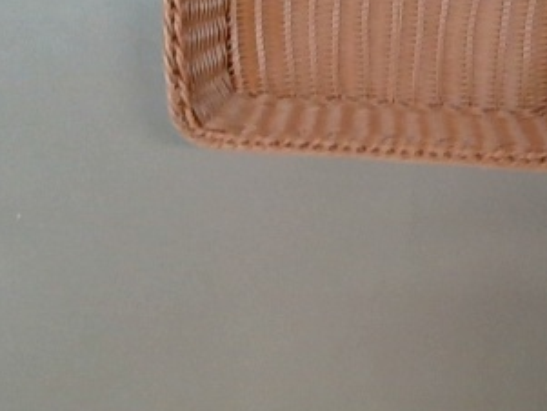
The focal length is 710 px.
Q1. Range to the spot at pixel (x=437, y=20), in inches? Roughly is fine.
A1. 22 in

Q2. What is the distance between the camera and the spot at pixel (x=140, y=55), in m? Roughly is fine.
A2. 0.61 m

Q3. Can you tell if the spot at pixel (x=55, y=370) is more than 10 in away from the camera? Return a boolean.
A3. true

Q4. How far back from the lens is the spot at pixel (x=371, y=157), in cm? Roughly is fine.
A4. 54 cm

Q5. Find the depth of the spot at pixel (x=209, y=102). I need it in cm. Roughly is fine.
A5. 57 cm

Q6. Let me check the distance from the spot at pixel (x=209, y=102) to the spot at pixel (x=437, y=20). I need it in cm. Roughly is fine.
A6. 19 cm

